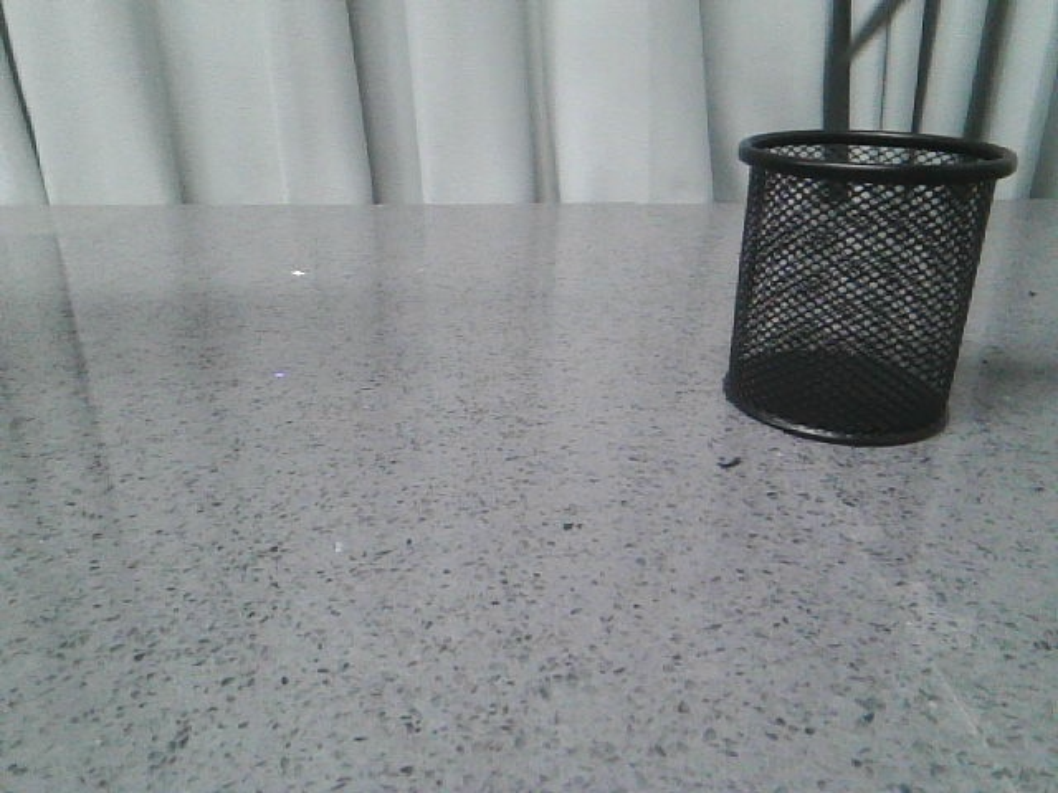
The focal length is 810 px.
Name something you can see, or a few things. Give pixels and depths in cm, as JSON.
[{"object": "black metal stand frame", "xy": [842, 43], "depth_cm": 74.3}, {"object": "black mesh pen bucket", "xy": [858, 248], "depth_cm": 26.1}, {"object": "grey curtain backdrop", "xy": [103, 101], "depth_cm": 63.7}]
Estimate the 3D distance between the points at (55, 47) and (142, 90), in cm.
6.6
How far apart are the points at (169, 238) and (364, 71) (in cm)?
21.6
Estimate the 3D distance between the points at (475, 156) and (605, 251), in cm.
13.4
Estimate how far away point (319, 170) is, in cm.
66.0
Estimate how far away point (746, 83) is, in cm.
68.1
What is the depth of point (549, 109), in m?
0.673
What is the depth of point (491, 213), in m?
0.678
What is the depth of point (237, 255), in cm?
73.1
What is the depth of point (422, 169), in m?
0.672
